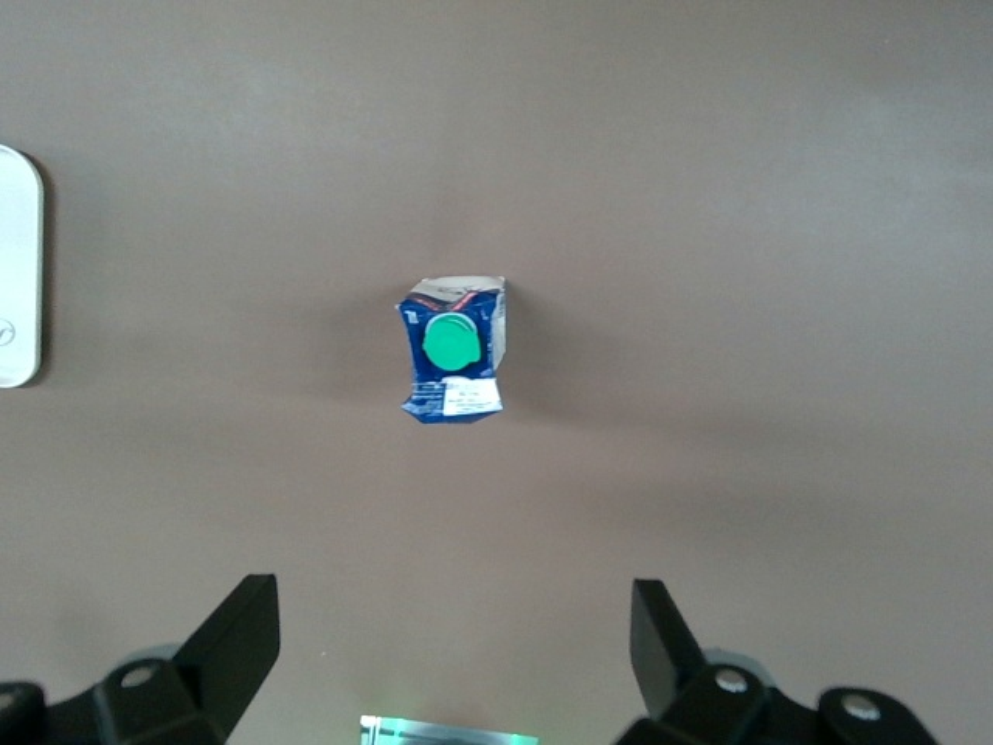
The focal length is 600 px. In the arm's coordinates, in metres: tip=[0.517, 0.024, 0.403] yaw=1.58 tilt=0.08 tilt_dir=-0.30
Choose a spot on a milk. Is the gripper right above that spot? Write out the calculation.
Milk: pixel (453, 349)
Where the gripper would land: (487, 409)
Gap right in the image ~ -0.018 m
Gap up in the image ~ 0.037 m
Image right, in the arm's axes = (cos(yaw), sin(yaw)) = (cos(1.58), sin(1.58)) = (-0.009, 1.000)
Image up, in the arm's axes = (-sin(yaw), cos(yaw)) = (-1.000, -0.009)
Move = gap right * image right + gap up * image up = -0.018 * (-0.009, 1.000) + 0.037 * (-1.000, -0.009) = (-0.037, -0.018) m
New position = tip + move = (0.517, 0.024) + (-0.037, -0.018) = (0.480, 0.006) m
Distance to move = sqrt((-0.037)**2 + (-0.018)**2) = 0.041 m
Lined up (within 0.02 m)? 0.041 >= 0.02, so no
